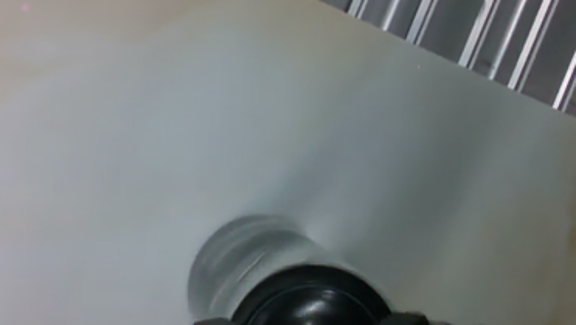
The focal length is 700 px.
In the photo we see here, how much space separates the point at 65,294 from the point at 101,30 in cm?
11.8

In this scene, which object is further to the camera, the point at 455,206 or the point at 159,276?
the point at 455,206

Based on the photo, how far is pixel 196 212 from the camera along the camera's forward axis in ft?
1.113

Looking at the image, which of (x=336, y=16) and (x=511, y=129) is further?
(x=511, y=129)

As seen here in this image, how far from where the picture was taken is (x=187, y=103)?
326 mm

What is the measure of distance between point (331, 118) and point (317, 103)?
0.012 metres

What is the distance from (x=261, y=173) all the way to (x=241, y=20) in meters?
0.075

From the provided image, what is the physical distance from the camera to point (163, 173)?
328 mm

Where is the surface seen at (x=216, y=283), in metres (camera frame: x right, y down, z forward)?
(-0.030, 0.052, 0.306)

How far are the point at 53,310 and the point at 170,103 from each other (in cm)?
10.4

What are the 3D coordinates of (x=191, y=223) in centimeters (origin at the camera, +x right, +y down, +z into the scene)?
(-4.6, 2.9, 33.9)

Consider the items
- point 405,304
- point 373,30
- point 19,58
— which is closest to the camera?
point 19,58

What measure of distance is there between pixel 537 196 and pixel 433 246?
0.269 ft

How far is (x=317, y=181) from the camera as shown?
36.4cm

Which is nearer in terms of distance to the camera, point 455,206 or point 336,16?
point 336,16

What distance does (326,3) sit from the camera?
0.347 m

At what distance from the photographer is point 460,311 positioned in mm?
425

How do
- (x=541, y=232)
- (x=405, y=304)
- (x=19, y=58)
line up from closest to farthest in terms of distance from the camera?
(x=19, y=58)
(x=405, y=304)
(x=541, y=232)

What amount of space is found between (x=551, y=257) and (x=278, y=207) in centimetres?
20.2

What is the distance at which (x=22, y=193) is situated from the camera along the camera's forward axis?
0.998 ft

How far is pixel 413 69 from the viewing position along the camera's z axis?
376 millimetres

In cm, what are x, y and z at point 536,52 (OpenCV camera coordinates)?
(15.0, -6.6, 41.4)

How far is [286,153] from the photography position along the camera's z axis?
1.159 feet
